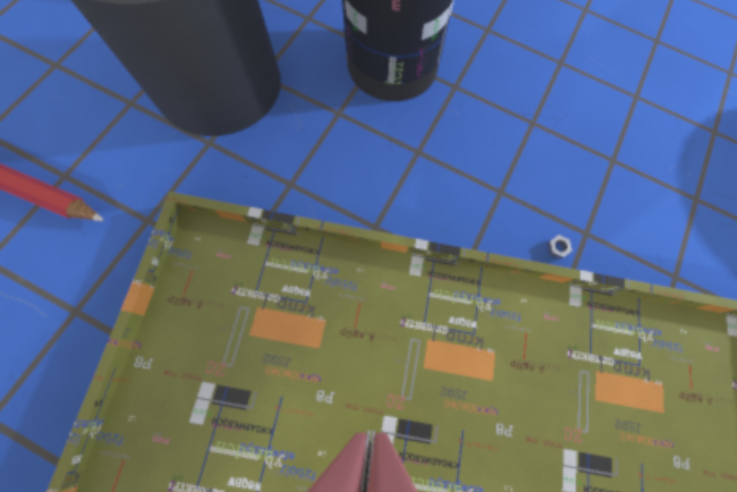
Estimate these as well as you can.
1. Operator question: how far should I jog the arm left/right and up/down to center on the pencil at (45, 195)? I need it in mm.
left by 152 mm / up by 44 mm
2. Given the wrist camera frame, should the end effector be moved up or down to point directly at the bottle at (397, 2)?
up
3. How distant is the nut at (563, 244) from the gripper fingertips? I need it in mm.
approx. 137 mm
